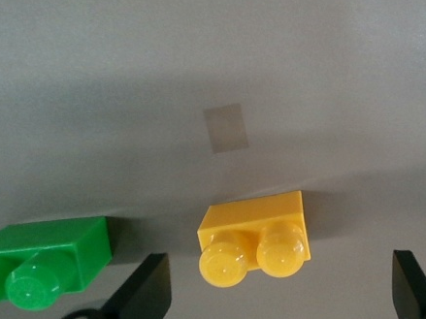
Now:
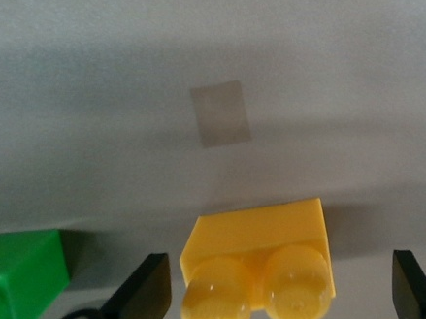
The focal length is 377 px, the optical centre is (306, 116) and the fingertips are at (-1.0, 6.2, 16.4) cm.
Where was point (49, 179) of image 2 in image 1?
[99, 179]
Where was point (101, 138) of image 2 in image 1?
[138, 147]
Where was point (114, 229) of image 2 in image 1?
[146, 216]
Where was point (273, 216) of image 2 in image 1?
[265, 204]
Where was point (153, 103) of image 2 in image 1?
[177, 120]
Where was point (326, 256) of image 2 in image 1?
[304, 231]
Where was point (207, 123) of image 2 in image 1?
[216, 135]
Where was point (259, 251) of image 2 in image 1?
[254, 227]
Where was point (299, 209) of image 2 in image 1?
[284, 199]
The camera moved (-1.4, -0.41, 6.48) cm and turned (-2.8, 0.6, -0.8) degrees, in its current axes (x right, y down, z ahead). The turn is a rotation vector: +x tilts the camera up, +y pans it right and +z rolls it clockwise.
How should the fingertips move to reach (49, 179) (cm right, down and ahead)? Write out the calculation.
In image 1: (99, 179)
Lens distortion: small
Without the rotation = (99, 179) rotated by (2.8, -0.6, 0.8) degrees = (95, 158)
Disparity in x = 95 - 49 = 46 px
Pixels from centre = 95 - 306 = -211 px
Depth = (focal length * move right - pixels from centre * move ahead) / disparity = (377 * (-1.4) - (-211) * 6.48) / 46 = (-527.8 - (-1367.28)) / 46 = 839.48 / 46 = 18.2 cm
Right of the camera = (x - centre x) * depth / focal length = (49 - 306) * 18.2 / 377 = -12.4 cm
Down from the camera = (y - centre y) * depth / focal length = (179 - 116) * 18.2 / 377 = 3.0 cm
From the fingertips = (right, down, depth) - fingertips = (-12.4, 3.0, 18.2) - (-1.0, 6.2, 16.4) = (-11.4, -3.2, 1.8) cm
Between the fingers? no
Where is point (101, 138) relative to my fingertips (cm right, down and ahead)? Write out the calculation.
In image 1: (138, 147)
Lens distortion: small
Without the rotation = (138, 147) rotated by (2.8, -0.6, 0.8) degrees = (133, 126)
Disparity in x = 133 - 101 = 32 px
Pixels from centre = 133 - 306 = -173 px
Depth = (focal length * move right - pixels from centre * move ahead) / disparity = (377 * (-1.4) - (-173) * 6.48) / 32 = (-527.8 - (-1121.04)) / 32 = 593.24 / 32 = 18.5 cm
Right of the camera = (x - centre x) * depth / focal length = (101 - 306) * 18.5 / 377 = -10.1 cm
Down from the camera = (y - centre y) * depth / focal length = (138 - 116) * 18.5 / 377 = 1.1 cm
From the fingertips = (right, down, depth) - fingertips = (-10.1, 1.1, 18.5) - (-1.0, 6.2, 16.4) = (-9.1, -5.1, 2.1) cm
Between the fingers? no
